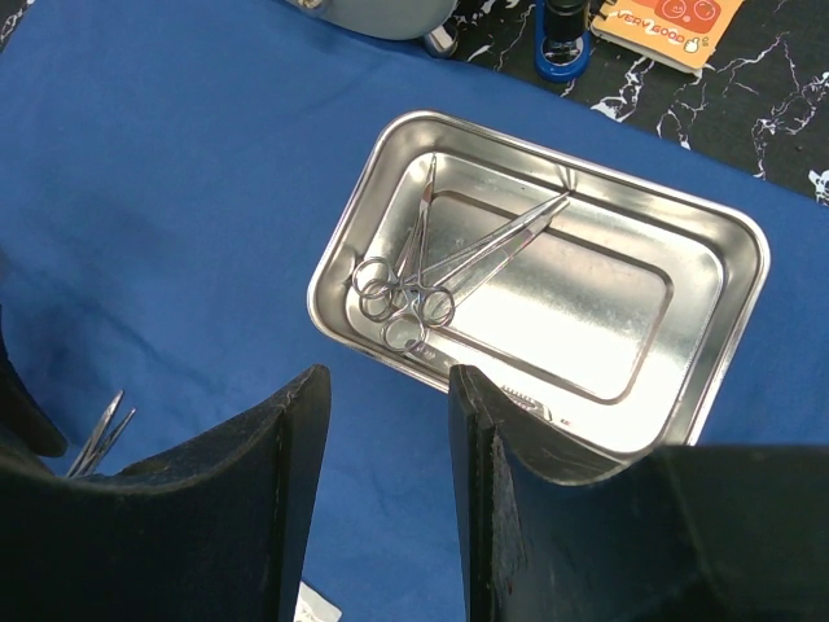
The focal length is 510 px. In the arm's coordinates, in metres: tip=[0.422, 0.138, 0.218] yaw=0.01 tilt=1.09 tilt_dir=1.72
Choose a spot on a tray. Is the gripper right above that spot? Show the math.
Tray: pixel (609, 329)
Going straight down, the gripper lands at: (468, 397)
Gap right in the picture ≈ 0.090 m
Gap up in the picture ≈ 0.041 m
Picture right, in the arm's axes = (cos(yaw), sin(yaw)) = (cos(0.01), sin(0.01)) = (1.000, 0.010)
Picture up, in the arm's axes = (-sin(yaw), cos(yaw)) = (-0.010, 1.000)
Move = gap right × picture right + gap up × picture up = 0.090 × (1.000, 0.010) + 0.041 × (-0.010, 1.000) = (0.090, 0.042) m
Goal = tip + move = (0.422, 0.138) + (0.090, 0.042) = (0.512, 0.180) m
Length of the move = √(0.090² + 0.042²) = 0.099 m
Lined up (within 0.02 m)? 0.099 ≥ 0.02, so no
